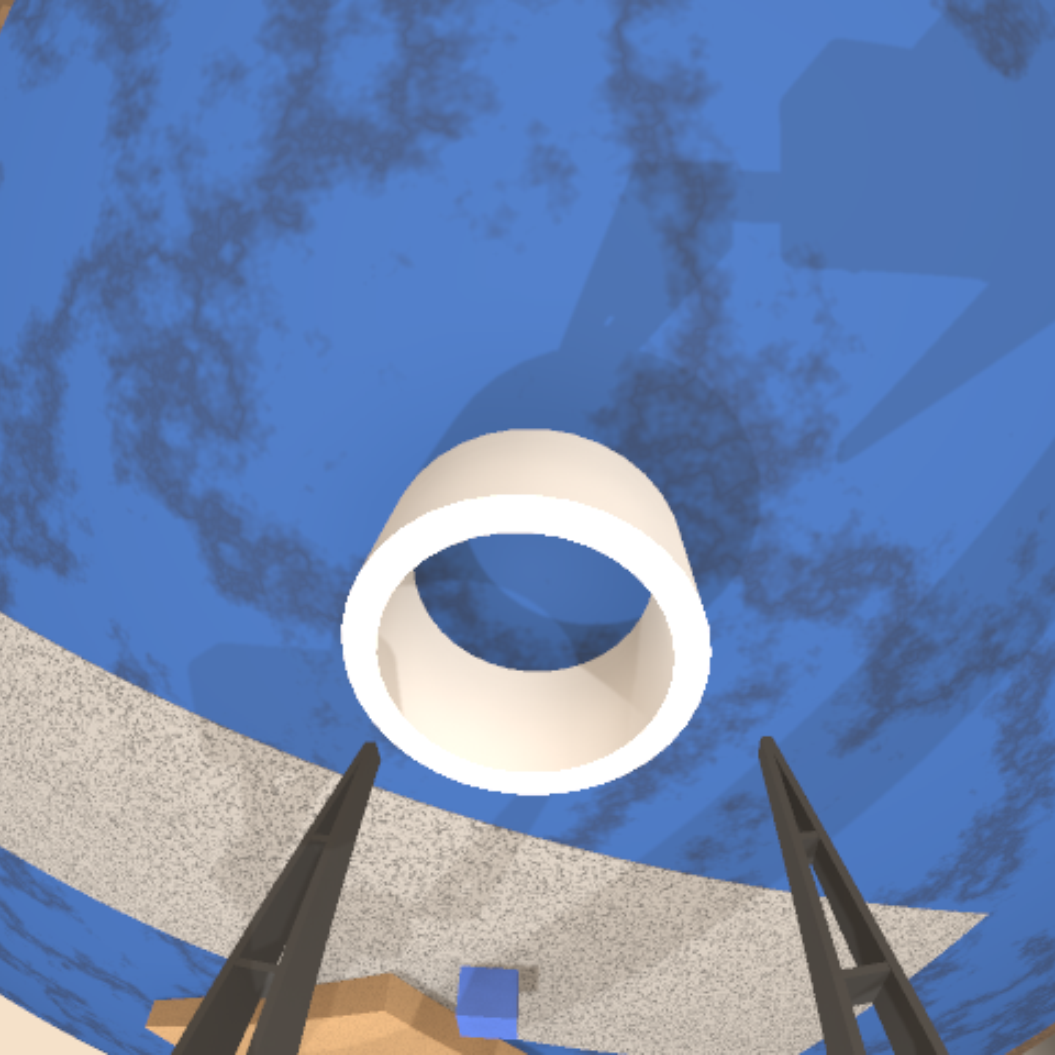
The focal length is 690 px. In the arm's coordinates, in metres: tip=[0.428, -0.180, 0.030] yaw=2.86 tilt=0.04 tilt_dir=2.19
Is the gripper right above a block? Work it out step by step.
Block: at (489, 1003)
Where the gripper would land: (567, 571)
Gap right in the picture ≈ -0.057 m
Gap up in the picture ≈ -0.246 m
Picture right, in the arm's axes = (cos(yaw), sin(yaw)) = (cos(2.86), sin(2.86)) = (-0.961, 0.278)
Picture up, in the arm's axes = (-sin(yaw), cos(yaw)) = (-0.278, -0.961)
Move = gap right × picture right + gap up × picture up = -0.057 × (-0.961, 0.278) + (-0.246) × (-0.278, -0.961) = (0.123, 0.221) m
New position = tip + move = (0.428, -0.180) + (0.123, 0.221) = (0.551, 0.041) m
Distance to move = √(0.123² + 0.221²) = 0.253 m
Lined up (within 0.02 m)? 0.253 ≥ 0.02, so no
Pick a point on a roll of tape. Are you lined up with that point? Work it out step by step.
Roll of tape: at (511, 706)
Where the gripper would land: (567, 571)
Gap right in the picture ≈ -0.020 m
Gap up in the picture ≈ -0.037 m
Picture right, in the arm's axes = (cos(yaw), sin(yaw)) = (cos(2.86), sin(2.86)) = (-0.961, 0.278)
Picture up, in the arm's axes = (-sin(yaw), cos(yaw)) = (-0.278, -0.961)
Move = gap right × picture right + gap up × picture up = -0.020 × (-0.961, 0.278) + (-0.037) × (-0.278, -0.961) = (0.030, 0.030) m
New position = tip + move = (0.428, -0.180) + (0.030, 0.030) = (0.458, -0.150) m
Distance to move = √(0.030² + 0.030²) = 0.042 m
Lined up (within 0.02 m)? 0.042 ≥ 0.02, so no
